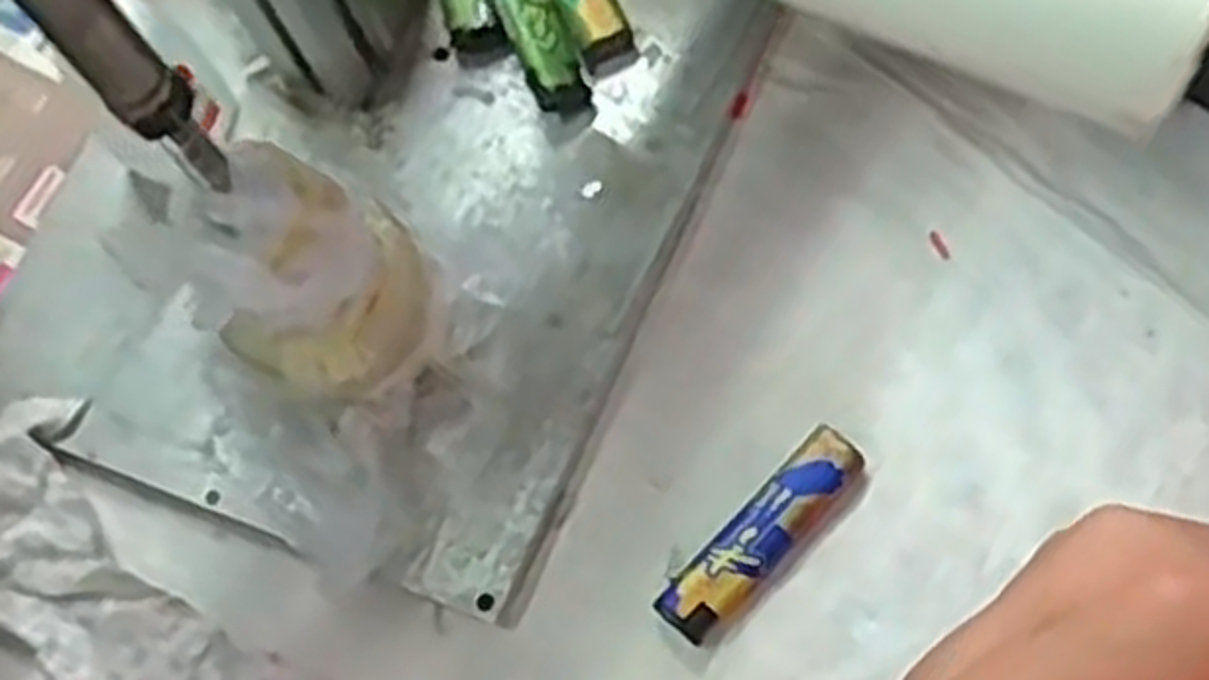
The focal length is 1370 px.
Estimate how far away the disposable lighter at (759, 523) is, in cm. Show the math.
Edge pixels: (854, 443), (673, 630)
Actual size ≈ 8.2 cm
Apparent size = √((854 - 673)² + (630 - 443)²) = 260 px
Depth = focal length · actual size / apparent size = 1370 · 8.2 / 260 = 43.2 cm
